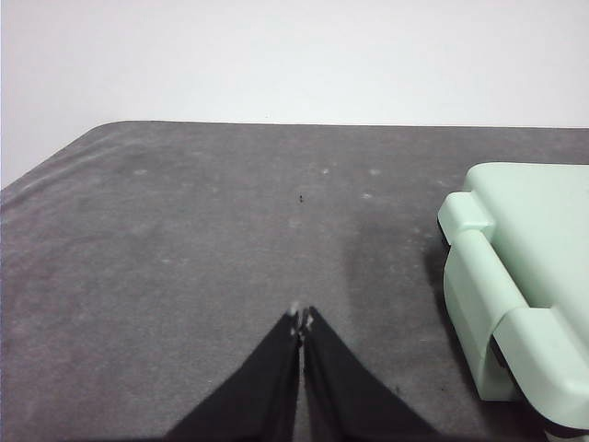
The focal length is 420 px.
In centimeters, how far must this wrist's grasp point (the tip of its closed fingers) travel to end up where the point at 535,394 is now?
12.1

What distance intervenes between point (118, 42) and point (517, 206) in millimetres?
621

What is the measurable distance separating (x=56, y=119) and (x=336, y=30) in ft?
1.584

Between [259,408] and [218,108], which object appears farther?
[218,108]

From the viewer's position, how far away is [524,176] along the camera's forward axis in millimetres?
315

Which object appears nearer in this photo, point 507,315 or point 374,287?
point 507,315

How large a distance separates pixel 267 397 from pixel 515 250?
0.216 metres

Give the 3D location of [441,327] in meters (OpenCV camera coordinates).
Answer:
(0.100, 0.076, 0.301)

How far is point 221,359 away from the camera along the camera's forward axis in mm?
276

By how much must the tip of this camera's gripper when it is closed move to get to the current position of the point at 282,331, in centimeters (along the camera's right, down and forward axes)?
(-0.6, -0.3, -2.1)

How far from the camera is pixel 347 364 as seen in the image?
0.087 meters

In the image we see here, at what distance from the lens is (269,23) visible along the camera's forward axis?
0.629 metres

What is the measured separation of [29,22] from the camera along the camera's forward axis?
24.82 inches

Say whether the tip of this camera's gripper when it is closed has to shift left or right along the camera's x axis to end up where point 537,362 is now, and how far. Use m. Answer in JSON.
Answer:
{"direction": "right", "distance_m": 0.100}

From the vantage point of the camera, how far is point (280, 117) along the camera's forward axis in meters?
0.698

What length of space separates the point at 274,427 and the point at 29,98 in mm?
790

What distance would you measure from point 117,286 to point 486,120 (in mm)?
620

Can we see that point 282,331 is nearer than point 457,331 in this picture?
Yes

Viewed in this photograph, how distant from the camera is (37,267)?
14.22 inches

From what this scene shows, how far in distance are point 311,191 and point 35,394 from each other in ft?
1.062

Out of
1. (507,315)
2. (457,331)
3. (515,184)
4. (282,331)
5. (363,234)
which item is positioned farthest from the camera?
(363,234)

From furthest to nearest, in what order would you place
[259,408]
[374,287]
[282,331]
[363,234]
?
[363,234] → [374,287] → [282,331] → [259,408]

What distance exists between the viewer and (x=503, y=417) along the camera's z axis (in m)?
0.239

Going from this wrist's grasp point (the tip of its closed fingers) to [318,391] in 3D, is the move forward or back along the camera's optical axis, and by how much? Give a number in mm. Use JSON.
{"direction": "back", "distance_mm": 38}

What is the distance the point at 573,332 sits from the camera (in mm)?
187

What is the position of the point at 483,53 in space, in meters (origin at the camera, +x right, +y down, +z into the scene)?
(0.280, -0.258, 0.646)

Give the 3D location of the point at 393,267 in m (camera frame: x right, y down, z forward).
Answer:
(0.080, 0.040, 0.364)
